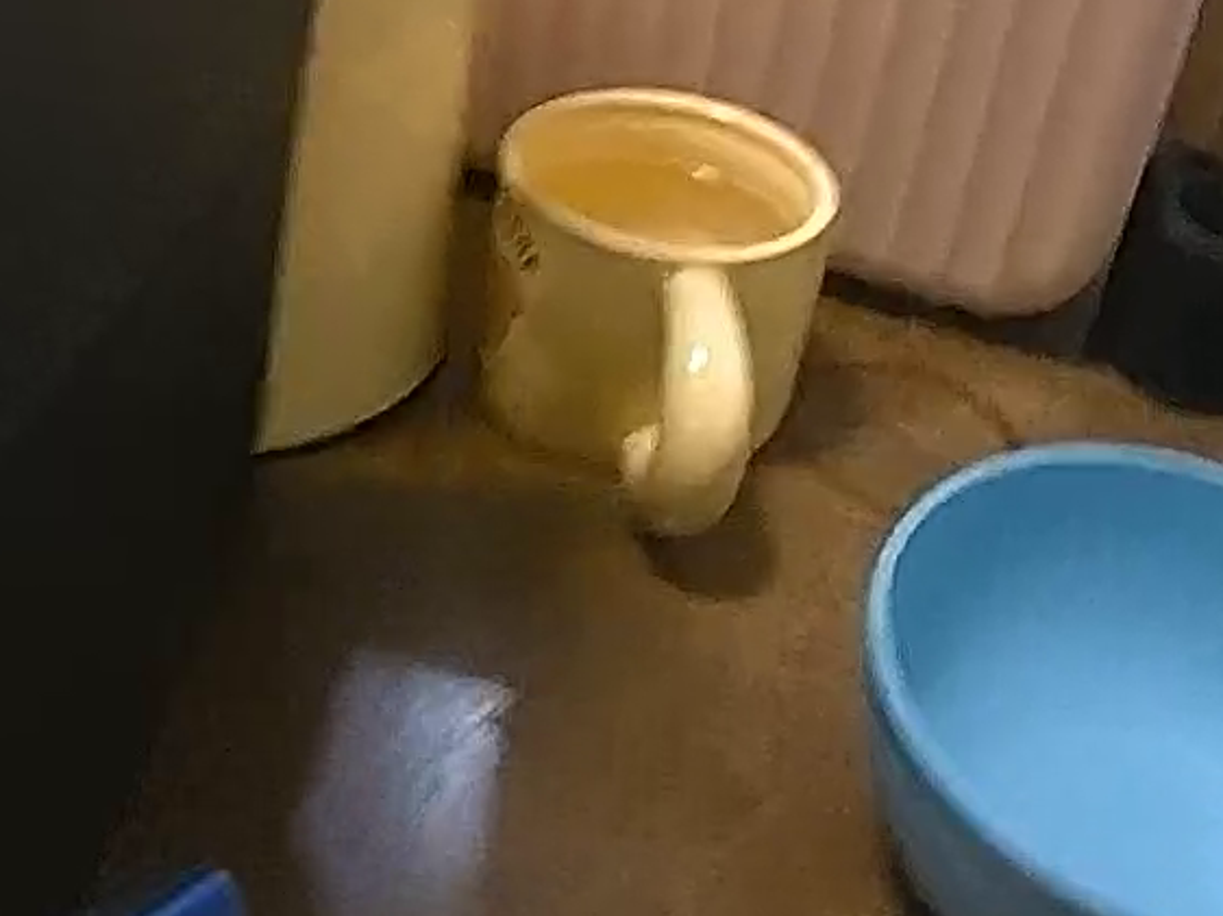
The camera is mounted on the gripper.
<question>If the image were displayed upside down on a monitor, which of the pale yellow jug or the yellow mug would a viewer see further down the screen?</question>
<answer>the pale yellow jug</answer>
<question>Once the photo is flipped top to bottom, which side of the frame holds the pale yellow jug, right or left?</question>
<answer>left</answer>
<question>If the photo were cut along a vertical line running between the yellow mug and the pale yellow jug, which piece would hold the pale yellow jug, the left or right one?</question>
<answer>left</answer>
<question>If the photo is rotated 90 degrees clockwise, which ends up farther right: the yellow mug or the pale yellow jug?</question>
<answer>the pale yellow jug</answer>
